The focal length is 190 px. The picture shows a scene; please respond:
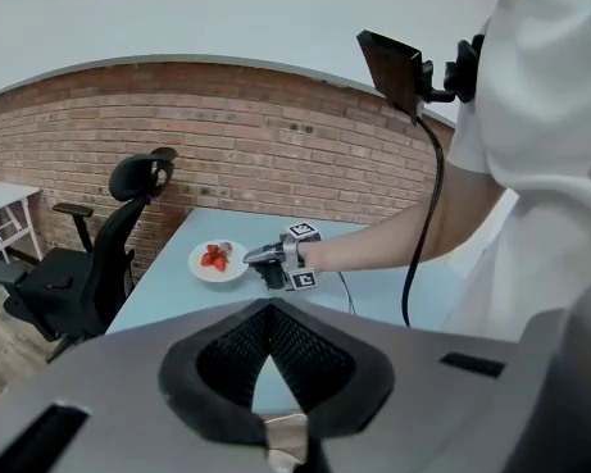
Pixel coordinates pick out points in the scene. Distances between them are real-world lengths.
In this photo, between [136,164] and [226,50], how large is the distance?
20.36 inches

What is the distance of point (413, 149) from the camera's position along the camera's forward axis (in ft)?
3.060

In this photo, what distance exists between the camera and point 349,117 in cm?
79.7

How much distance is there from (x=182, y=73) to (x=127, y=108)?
1.038 feet

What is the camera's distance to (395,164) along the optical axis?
3.141 ft

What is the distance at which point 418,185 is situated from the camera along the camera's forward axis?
3.442 feet

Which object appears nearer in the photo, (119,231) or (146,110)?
(119,231)

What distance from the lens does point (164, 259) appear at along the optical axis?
513 millimetres

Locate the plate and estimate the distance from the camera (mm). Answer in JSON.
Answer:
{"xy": [218, 263], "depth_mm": 529}

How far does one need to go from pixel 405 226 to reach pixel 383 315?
30.9 cm

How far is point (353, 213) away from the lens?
1049 millimetres

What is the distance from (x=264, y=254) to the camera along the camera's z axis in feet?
1.437

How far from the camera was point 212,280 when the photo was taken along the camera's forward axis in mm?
496

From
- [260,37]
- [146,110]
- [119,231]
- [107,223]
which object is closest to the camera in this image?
[107,223]

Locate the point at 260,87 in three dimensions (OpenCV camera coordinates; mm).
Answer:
(-133, -629, 666)

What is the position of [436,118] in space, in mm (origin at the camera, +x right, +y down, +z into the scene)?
(751, -572, 788)

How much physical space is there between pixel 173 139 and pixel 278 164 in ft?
1.658

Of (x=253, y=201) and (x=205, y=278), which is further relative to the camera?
(x=253, y=201)
